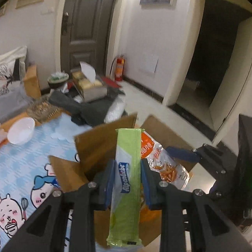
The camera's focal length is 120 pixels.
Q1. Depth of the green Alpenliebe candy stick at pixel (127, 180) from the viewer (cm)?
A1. roughly 9.9 cm

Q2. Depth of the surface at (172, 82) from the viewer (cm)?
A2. roughly 139.4 cm

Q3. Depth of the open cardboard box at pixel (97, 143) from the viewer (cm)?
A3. roughly 21.1 cm

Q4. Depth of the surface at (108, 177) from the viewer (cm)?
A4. roughly 8.3 cm

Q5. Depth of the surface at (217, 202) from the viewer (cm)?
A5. roughly 8.4 cm

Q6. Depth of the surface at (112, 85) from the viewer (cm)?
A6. roughly 193.1 cm

